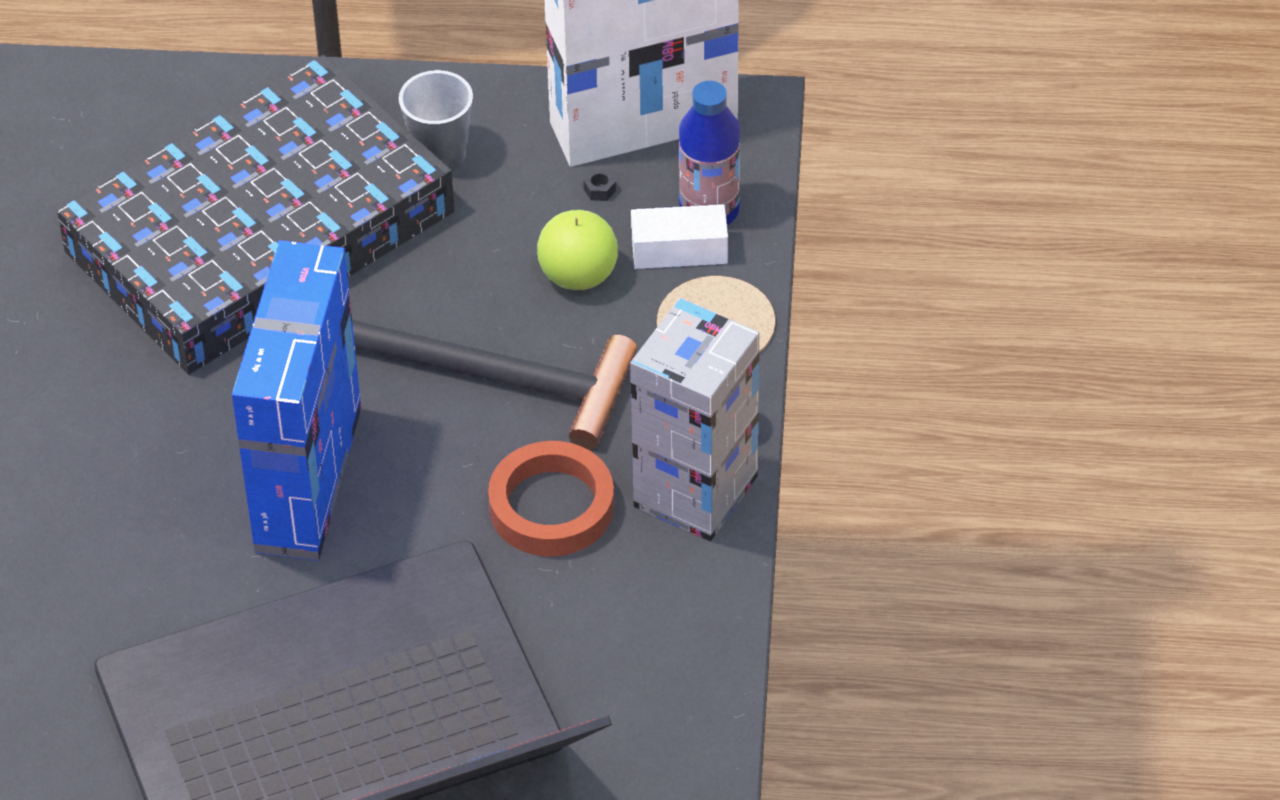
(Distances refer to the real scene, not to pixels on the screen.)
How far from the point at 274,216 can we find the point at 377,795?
72.1 cm

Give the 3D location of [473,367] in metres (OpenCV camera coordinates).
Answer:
(-0.144, -0.028, 3.475)

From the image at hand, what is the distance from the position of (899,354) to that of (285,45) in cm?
88.4

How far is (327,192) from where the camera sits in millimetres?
3559

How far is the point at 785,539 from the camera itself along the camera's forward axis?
440.7 cm

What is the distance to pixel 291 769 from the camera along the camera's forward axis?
10.563 ft

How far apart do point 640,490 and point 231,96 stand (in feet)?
2.031

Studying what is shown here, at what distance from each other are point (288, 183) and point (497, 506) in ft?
1.287

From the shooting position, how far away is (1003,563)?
438.2cm

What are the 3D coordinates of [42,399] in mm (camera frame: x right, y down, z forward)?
(-518, 0, 3485)

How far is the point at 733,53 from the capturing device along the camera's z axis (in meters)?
3.609

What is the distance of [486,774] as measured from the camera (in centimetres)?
322.4

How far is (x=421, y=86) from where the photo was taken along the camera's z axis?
3628mm

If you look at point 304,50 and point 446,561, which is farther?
point 304,50

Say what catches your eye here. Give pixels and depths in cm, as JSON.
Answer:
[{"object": "box", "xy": [297, 400], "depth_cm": 320.8}]

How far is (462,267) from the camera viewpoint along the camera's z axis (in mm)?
3575

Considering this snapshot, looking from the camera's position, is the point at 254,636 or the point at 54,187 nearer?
the point at 254,636

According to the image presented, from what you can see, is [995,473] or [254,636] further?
[995,473]
